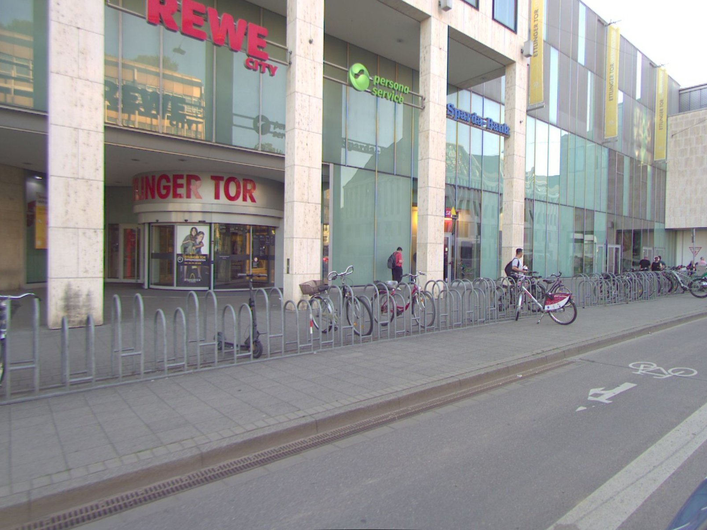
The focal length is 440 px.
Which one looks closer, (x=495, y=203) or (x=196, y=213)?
(x=196, y=213)

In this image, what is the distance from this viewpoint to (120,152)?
13223 millimetres

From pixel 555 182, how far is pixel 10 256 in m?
26.5

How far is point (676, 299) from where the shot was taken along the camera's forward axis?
570 inches

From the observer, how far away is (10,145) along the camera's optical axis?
41.1 ft

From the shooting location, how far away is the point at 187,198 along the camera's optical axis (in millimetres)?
15529

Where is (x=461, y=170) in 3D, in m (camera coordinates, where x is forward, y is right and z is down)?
(20.51, 5.08, -4.29)

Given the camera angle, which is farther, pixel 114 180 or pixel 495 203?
pixel 495 203

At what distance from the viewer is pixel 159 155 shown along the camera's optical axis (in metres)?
13.5

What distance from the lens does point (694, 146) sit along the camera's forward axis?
3687 cm

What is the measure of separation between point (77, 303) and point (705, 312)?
14706mm

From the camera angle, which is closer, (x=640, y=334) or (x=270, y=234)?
(x=640, y=334)

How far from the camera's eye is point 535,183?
2458cm

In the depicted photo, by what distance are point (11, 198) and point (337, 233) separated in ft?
37.2

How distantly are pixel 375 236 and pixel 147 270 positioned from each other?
343 inches

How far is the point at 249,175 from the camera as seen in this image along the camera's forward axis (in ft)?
53.3

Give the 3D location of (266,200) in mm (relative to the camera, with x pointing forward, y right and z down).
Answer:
(16722, -3292, -2368)

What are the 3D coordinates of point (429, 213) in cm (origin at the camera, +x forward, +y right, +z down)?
(1448, 253, -163)

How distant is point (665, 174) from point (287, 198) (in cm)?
4072

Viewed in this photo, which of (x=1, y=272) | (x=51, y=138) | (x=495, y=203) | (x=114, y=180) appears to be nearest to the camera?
(x=51, y=138)

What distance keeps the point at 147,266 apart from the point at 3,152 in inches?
213

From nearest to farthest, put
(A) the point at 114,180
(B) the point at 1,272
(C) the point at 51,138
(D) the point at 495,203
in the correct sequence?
(C) the point at 51,138 → (B) the point at 1,272 → (A) the point at 114,180 → (D) the point at 495,203

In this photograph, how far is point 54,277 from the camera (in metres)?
8.30
